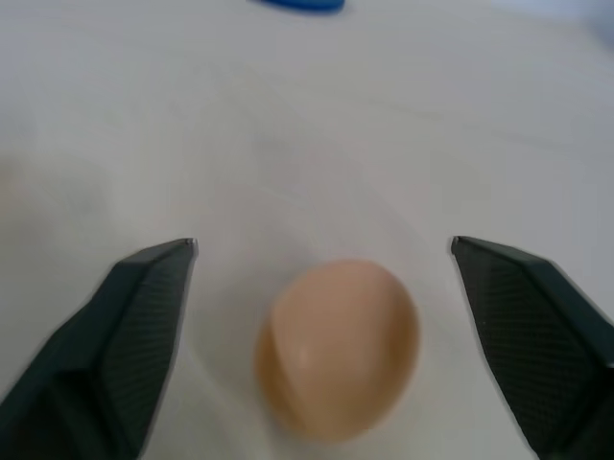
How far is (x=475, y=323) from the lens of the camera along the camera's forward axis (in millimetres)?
91

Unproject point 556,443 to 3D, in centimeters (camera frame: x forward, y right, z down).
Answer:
(6.4, 4.4, 3.7)

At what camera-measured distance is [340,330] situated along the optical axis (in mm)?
105

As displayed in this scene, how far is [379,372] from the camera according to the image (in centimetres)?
10.2

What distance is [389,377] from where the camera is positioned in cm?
10.3

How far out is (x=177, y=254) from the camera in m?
0.089

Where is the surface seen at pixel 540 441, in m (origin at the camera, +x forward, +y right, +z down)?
(0.067, 0.043, 0.038)

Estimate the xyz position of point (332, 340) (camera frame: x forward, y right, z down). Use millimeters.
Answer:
(104, 8, 30)

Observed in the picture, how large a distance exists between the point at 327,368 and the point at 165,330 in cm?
4.4

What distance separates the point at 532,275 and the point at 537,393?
0.021m

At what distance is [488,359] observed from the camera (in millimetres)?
84

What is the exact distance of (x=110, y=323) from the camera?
60 mm

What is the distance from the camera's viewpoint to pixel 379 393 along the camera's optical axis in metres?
0.100

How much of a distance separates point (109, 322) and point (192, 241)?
42 millimetres

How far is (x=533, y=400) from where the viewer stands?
69mm

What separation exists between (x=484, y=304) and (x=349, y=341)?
0.119 ft
